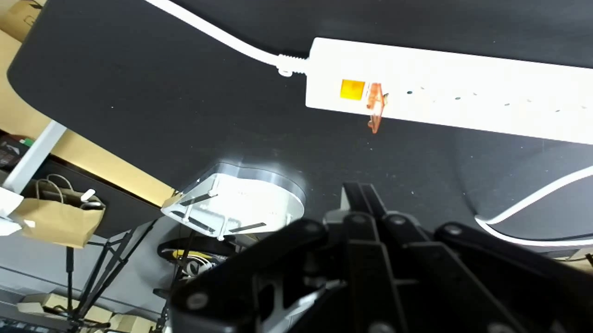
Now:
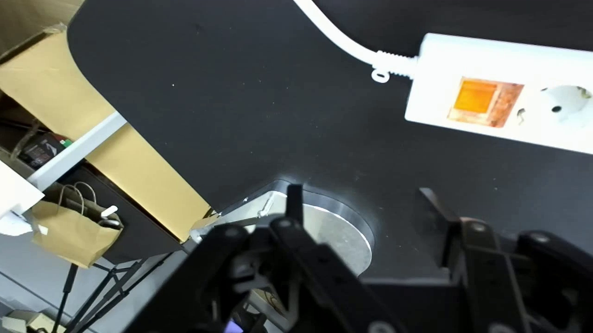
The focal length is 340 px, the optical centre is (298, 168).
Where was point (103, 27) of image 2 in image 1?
[39, 72]
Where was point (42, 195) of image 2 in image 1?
[22, 197]
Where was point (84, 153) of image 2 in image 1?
[48, 149]
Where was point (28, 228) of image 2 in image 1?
[17, 227]
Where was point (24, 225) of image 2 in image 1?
[12, 225]
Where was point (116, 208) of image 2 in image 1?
[93, 191]
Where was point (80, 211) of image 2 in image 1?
[60, 200]
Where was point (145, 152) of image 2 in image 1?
hidden
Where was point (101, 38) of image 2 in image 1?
[39, 79]
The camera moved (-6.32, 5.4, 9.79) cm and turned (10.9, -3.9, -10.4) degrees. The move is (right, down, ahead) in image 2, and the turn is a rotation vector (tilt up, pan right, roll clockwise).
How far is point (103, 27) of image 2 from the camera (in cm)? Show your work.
In image 1: (39, 72)
Lens distortion: small
Without the rotation = (39, 72) rotated by (-10.9, 3.9, 10.4) degrees = (98, 103)
Shift in y = 103 - 27 = 76 px
Pixels from centre = 103 - 168 = -65 px
Depth = (focal length * move down - pixels from centre * move ahead) / shift = (340 * 5.4 - (-65) * 9.79) / 76 = (1836 - (-636.35)) / 76 = 2472.35 / 76 = 32.5 cm
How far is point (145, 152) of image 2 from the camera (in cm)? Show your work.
In image 1: hidden, so can't triangulate
Depth by eye: about 113.6 cm
